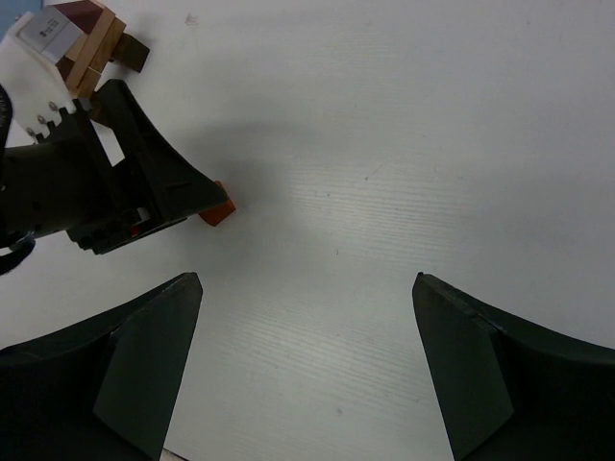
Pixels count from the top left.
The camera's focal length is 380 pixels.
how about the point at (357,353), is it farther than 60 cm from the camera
no
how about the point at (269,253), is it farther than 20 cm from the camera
yes
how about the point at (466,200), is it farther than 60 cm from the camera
no
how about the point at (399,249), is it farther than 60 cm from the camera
no
